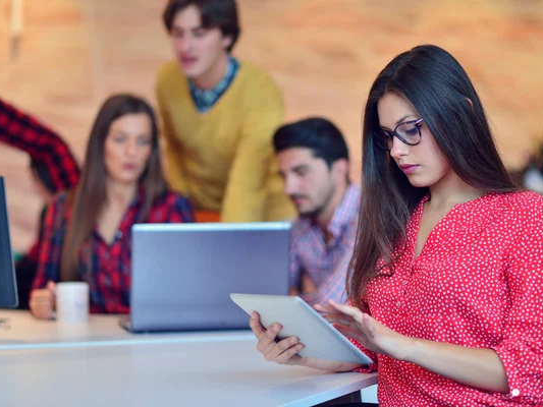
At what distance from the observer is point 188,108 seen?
4036 mm

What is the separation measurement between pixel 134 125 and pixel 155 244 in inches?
44.8

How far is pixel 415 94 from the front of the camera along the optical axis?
64.4 inches

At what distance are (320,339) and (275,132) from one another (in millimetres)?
1919

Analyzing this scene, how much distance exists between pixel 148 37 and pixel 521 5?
6.62ft

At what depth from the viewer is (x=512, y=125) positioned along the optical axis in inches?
176

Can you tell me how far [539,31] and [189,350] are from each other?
316cm

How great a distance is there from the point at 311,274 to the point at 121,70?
172 cm

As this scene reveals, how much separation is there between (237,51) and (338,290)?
5.80 ft

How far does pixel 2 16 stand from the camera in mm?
4316

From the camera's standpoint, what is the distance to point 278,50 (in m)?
4.34

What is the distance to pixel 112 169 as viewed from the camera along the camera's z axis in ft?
10.8

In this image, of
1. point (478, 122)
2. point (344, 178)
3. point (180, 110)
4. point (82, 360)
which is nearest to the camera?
point (478, 122)

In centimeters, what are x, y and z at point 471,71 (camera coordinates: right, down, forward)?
(106, -70, 439)

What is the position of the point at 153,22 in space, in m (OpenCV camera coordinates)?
(-0.61, -0.94, 4.31)

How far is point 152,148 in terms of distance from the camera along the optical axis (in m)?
3.32

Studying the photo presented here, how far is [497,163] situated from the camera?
166 centimetres

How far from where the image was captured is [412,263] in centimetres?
170

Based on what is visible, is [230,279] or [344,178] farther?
[344,178]

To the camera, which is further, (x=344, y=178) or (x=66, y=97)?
(x=66, y=97)

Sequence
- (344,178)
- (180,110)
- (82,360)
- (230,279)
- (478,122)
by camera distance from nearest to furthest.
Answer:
1. (478,122)
2. (82,360)
3. (230,279)
4. (344,178)
5. (180,110)

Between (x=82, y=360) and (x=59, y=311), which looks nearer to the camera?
(x=82, y=360)

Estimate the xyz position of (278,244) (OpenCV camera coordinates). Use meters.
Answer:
(0.02, 0.12, 2.39)
